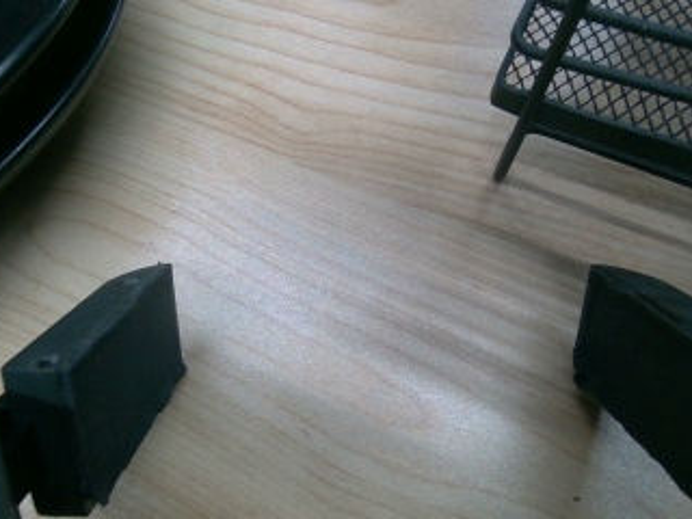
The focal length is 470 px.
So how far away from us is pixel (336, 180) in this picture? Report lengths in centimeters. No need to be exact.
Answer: 12 centimeters
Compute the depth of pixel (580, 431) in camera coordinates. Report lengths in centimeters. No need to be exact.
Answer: 9 centimeters
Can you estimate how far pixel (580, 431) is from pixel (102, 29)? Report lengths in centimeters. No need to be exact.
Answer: 14 centimeters
